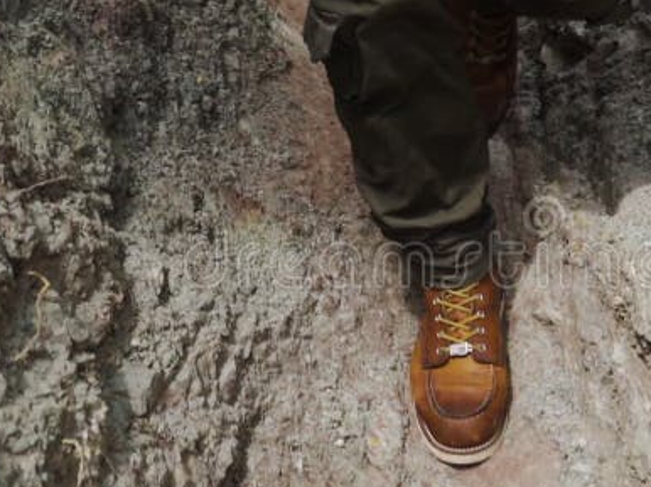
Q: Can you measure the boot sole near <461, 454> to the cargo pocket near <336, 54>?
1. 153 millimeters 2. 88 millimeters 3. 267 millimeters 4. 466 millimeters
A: 4
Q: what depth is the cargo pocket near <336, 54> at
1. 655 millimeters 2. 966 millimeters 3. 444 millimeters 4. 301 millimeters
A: 2
